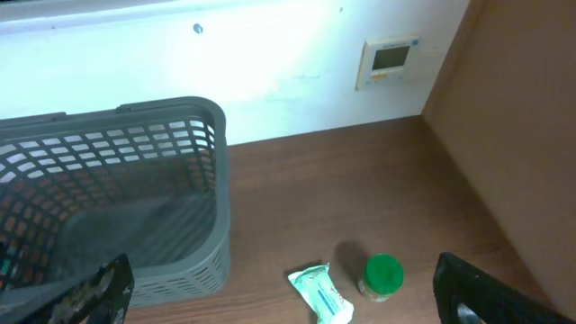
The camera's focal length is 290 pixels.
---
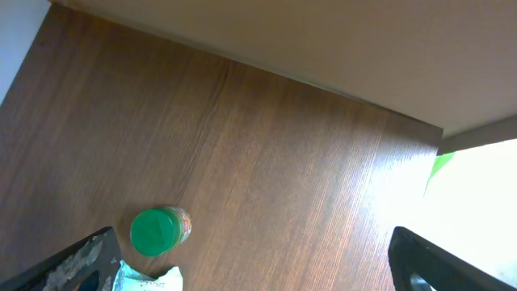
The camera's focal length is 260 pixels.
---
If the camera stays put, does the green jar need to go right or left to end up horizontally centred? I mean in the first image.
Left
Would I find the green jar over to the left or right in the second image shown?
Left
